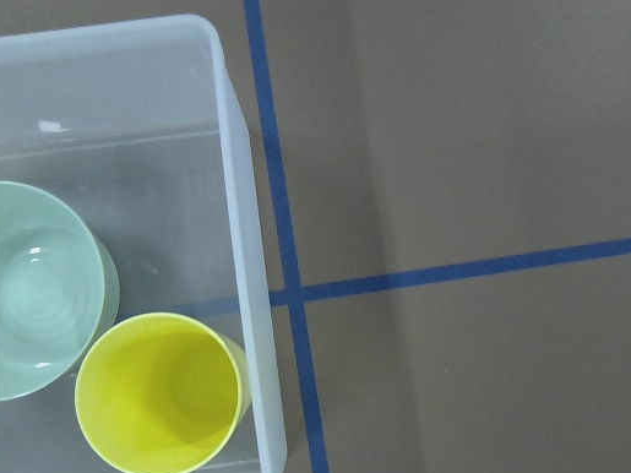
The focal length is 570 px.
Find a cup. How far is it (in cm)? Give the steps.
Pixel: (55, 275)
Opposite edges: (56, 199), (56, 379)
Size in pixels = 379 - 199 = 180 px
Physical size ≈ 10.9 cm
Distance = focal length × physical size / size in pixels = 570 × 10.9 / 180 = 34.5 cm
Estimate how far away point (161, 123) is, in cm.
35.5
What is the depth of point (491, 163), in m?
0.362
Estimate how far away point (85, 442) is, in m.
0.345
